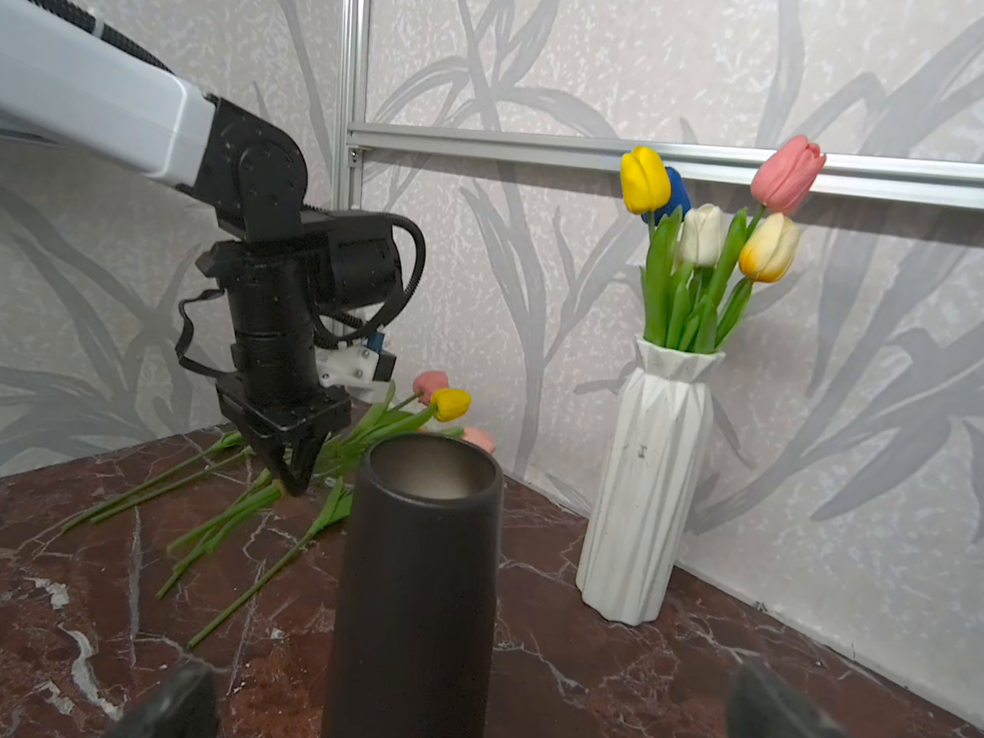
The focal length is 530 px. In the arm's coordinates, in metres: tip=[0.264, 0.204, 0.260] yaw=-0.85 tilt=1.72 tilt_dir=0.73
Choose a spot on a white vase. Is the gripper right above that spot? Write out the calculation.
White vase: pixel (654, 459)
Spot straight below the gripper: below the image
Error right in the image ≈ 0.173 m
Error up in the image ≈ 0.322 m
Image right, in the arm's axes = (cos(yaw), sin(yaw)) = (cos(-0.85), sin(-0.85)) = (0.660, -0.751)
Image up, in the arm's axes = (-sin(yaw), cos(yaw)) = (0.751, 0.660)
Move = error right × image right + error up × image up = 0.173 × (0.660, -0.751) + 0.322 × (0.751, 0.660) = (0.356, 0.083) m
New position = tip + move = (0.264, 0.204) + (0.356, 0.083) = (0.620, 0.287) m
Distance to move = √(0.356² + 0.083²) = 0.366 m
Lined up (within 0.02 m)? 0.366 ≥ 0.02, so no
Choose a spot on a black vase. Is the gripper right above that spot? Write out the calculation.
Black vase: pixel (414, 623)
Spot straight below the gripper: below the image
Error right in the image ≈ -0.010 m
Error up in the image ≈ 0.126 m
Image right, in the arm's axes = (cos(yaw), sin(yaw)) = (cos(-0.85), sin(-0.85)) = (0.660, -0.751)
Image up, in the arm's axes = (-sin(yaw), cos(yaw)) = (0.751, 0.660)
Move = error right × image right + error up × image up = -0.010 × (0.660, -0.751) + 0.126 × (0.751, 0.660) = (0.088, 0.091) m
New position = tip + move = (0.264, 0.204) + (0.088, 0.091) = (0.352, 0.295) m
Distance to move = √(0.088² + 0.091²) = 0.127 m
Lined up (within 0.02 m)? 0.127 ≥ 0.02, so no
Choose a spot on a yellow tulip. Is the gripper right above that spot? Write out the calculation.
Yellow tulip: pixel (644, 172)
Spot straight below the gripper: below the image
Error right in the image ≈ 0.122 m
Error up in the image ≈ 0.330 m
Image right, in the arm's axes = (cos(yaw), sin(yaw)) = (cos(-0.85), sin(-0.85)) = (0.660, -0.751)
Image up, in the arm's axes = (-sin(yaw), cos(yaw)) = (0.751, 0.660)
Move = error right × image right + error up × image up = 0.122 × (0.660, -0.751) + 0.330 × (0.751, 0.660) = (0.328, 0.126) m
New position = tip + move = (0.264, 0.204) + (0.328, 0.126) = (0.592, 0.330) m
Distance to move = √(0.328² + 0.126²) = 0.351 m
Lined up (within 0.02 m)? 0.351 ≥ 0.02, so no
